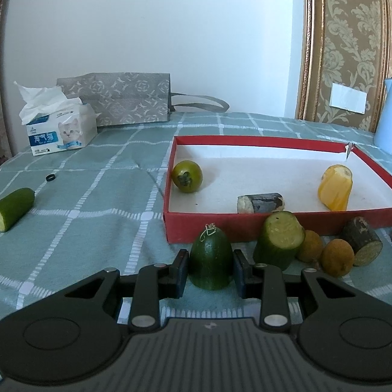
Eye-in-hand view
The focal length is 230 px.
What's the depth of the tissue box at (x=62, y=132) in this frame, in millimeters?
368 mm
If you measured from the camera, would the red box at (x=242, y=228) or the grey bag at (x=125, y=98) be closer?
the red box
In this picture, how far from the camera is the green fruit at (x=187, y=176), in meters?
0.24 m
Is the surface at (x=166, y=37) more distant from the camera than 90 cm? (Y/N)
N
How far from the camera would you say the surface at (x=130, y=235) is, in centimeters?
20 cm
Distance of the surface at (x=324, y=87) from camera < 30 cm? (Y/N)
N
